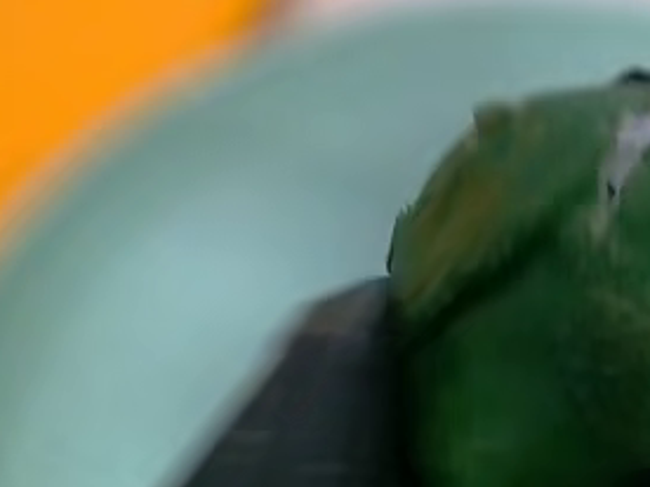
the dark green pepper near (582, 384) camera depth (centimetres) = 6.8
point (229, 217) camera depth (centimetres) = 16.4
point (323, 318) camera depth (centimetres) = 8.2
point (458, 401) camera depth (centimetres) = 7.5
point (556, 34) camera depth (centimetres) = 18.3
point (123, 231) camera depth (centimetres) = 15.8
